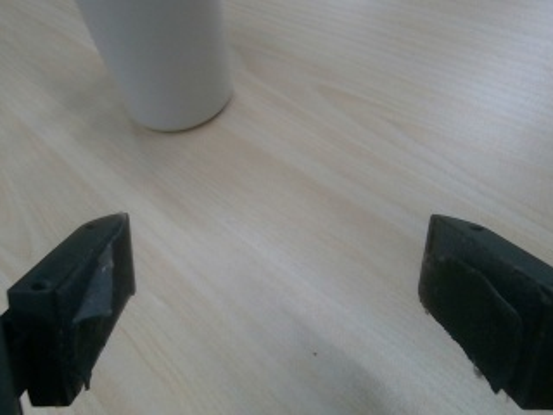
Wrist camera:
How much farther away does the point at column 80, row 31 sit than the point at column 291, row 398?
174 mm.
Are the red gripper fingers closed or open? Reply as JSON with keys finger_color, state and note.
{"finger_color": "black", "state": "open", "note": "the fingers are black, not red"}
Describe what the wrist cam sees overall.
A pale wood-grain surface fills the view, with the lower part of a plain white or light grey cup-like object standing at the upper left. Two dark gripper fingers come in from the lower left and lower right, open with nothing between them.
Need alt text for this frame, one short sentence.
An open black gripper over a light wooden surface with a white cup-like object at the upper left.
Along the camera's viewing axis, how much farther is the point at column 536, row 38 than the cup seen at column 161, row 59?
79 mm.
